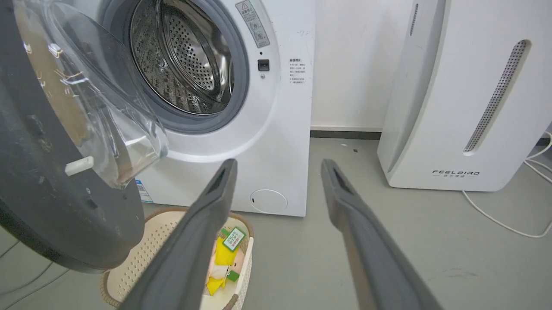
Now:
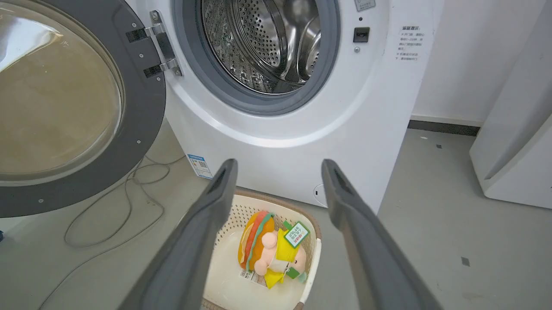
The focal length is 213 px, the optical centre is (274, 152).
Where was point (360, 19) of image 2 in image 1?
[261, 53]
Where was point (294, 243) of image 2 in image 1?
[232, 247]
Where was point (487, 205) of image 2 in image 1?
[394, 193]
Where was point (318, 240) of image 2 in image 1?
[251, 238]
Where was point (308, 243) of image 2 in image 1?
[245, 245]
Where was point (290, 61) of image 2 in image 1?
[223, 85]
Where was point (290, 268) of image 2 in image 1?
[231, 271]
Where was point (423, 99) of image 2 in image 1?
[339, 113]
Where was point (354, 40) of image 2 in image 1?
[259, 69]
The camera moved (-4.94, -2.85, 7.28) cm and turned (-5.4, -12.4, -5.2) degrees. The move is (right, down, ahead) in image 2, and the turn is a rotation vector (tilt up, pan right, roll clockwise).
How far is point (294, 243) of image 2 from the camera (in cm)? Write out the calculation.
Match in image 1: (232, 247)
Lens distortion: small
Without the rotation = (232, 247) rotated by (5.4, 12.4, 5.2) degrees = (272, 220)
Disparity in y = 220 − 243 = -23 px
Pixels from centre = 220 − 152 = 68 px
Depth = (focal length × move down − pixels from centre × move ahead) ÷ disparity = (213 × (-2.85) − 68 × 7.28) ÷ (-23) = (-607.05 − 495.04) ÷ (-23) = -1102.09 ÷ (-23) = 47.9 cm
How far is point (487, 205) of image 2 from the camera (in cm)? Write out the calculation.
Match in image 1: (394, 193)
Lens distortion: too large to triangulate
Estimated depth ≈ 58.6 cm
